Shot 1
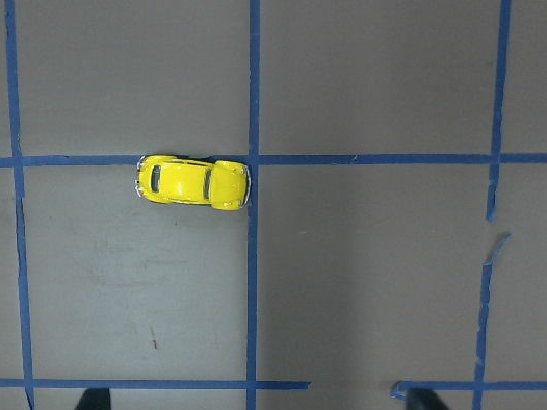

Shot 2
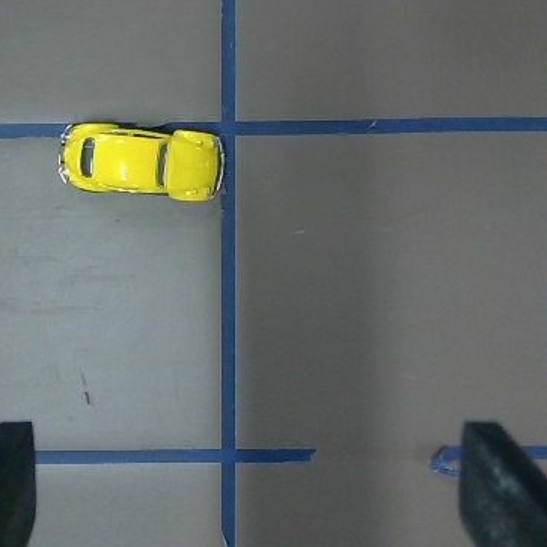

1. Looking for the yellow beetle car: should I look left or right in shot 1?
Left
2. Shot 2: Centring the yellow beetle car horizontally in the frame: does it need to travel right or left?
Right
